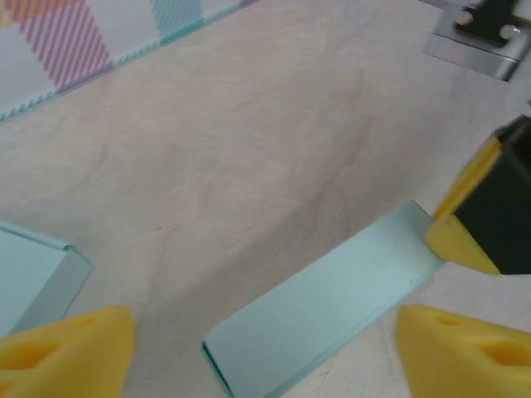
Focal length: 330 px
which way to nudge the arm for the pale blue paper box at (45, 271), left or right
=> Left
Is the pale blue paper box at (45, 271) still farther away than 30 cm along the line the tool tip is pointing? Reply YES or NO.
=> NO
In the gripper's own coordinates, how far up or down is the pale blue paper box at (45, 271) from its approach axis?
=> Down 8.3 cm
